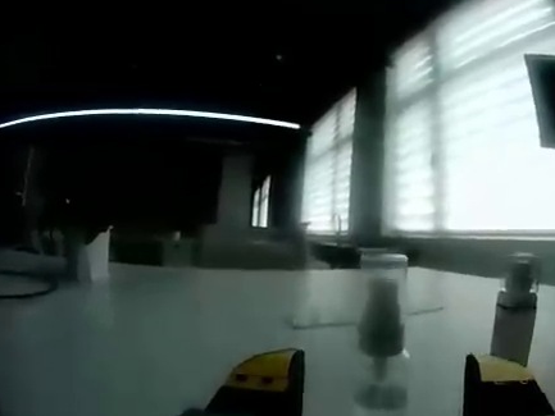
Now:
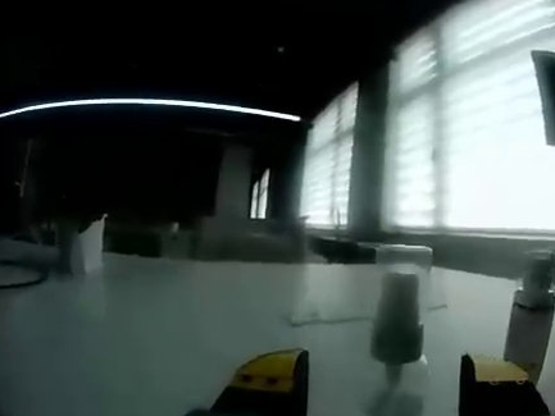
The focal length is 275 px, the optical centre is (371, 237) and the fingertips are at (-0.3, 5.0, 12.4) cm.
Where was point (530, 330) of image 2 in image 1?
[512, 329]
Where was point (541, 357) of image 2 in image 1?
[525, 355]
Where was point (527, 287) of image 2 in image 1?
[509, 288]
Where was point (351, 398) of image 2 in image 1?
[349, 394]
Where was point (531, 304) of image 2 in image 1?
[512, 304]
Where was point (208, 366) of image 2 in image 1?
[208, 368]
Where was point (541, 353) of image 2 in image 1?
[524, 351]
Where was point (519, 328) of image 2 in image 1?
[502, 327]
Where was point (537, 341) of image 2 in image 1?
[520, 339]
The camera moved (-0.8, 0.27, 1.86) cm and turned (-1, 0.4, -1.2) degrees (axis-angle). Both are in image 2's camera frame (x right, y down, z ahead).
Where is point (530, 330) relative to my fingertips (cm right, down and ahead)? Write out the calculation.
In image 1: (512, 329)
Lens distortion: too large to triangulate
Estimated depth ≈ 16.5 cm
Right of the camera ≈ 11.4 cm
Down from the camera ≈ 6.7 cm
From the fingertips = (right, down, depth) − fingertips = (11.4, 6.7, 16.5) − (-0.3, 5.0, 12.4) = (11.7, 1.7, 4.1) cm
Between the fingers? no
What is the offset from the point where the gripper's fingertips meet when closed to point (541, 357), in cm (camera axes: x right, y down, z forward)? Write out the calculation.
In image 1: (525, 355)
Lens distortion: too large to triangulate
Estimated depth ≈ 16.2 cm
Right of the camera ≈ 12.7 cm
Down from the camera ≈ 9.0 cm
From the fingertips = (right, down, depth) − fingertips = (12.7, 9.0, 16.2) − (-0.3, 5.0, 12.4) = (13.0, 4.0, 3.8) cm
Between the fingers? no
